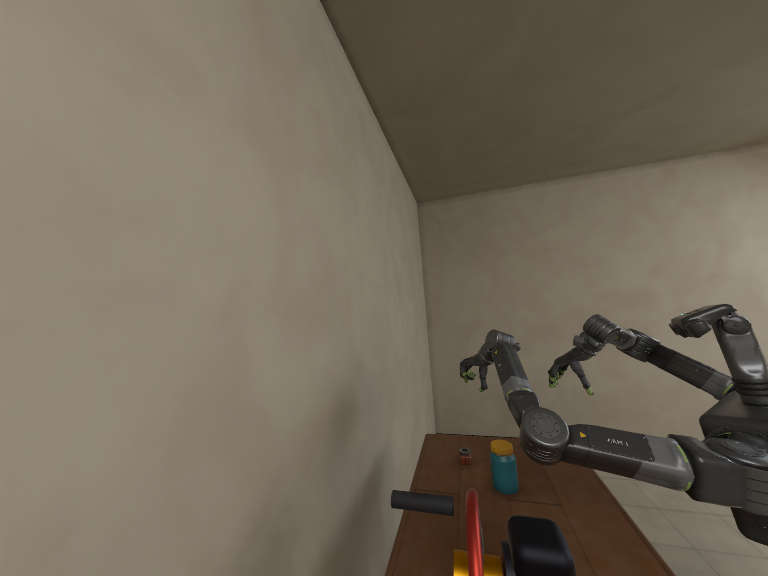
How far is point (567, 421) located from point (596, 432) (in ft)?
8.873

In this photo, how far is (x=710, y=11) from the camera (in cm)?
121.5

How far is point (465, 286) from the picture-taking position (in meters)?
3.053

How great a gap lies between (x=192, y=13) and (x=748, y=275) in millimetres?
4004

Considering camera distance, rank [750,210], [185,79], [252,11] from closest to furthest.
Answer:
1. [185,79]
2. [252,11]
3. [750,210]

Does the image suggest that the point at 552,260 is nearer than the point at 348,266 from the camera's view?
No

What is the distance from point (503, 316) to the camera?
293.3 centimetres

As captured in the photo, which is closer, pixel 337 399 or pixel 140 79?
pixel 140 79

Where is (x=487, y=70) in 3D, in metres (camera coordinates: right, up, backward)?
(0.536, 1.127, -1.442)

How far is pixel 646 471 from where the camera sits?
1.793ft

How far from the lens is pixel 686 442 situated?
55.4 cm

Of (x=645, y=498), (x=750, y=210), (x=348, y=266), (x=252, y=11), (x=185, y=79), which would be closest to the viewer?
(x=185, y=79)

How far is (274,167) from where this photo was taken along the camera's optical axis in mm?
698

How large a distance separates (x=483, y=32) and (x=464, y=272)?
211.3 cm

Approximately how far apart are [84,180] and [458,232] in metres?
3.051

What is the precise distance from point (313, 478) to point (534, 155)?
106.51 inches

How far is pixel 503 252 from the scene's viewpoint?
9.721 feet

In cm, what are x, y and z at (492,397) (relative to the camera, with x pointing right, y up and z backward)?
(114.0, -115.0, -292.4)

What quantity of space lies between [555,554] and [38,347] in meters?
0.668

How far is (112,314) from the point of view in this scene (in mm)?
351

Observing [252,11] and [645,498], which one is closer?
[252,11]

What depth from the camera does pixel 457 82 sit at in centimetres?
150.7

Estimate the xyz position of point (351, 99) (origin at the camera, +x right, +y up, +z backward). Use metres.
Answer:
(-0.154, 0.892, -1.317)
